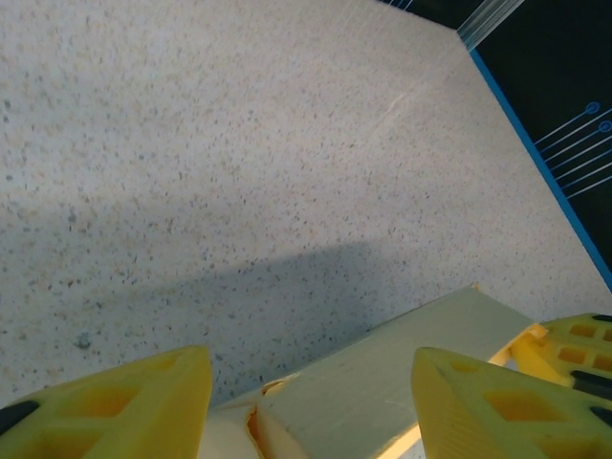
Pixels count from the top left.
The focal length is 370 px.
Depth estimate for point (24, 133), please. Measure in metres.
0.223
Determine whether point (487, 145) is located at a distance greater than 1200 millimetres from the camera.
no
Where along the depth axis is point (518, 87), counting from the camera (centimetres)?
67.7
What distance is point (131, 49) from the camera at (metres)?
0.291
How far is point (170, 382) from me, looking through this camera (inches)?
2.8
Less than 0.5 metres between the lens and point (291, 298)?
yes
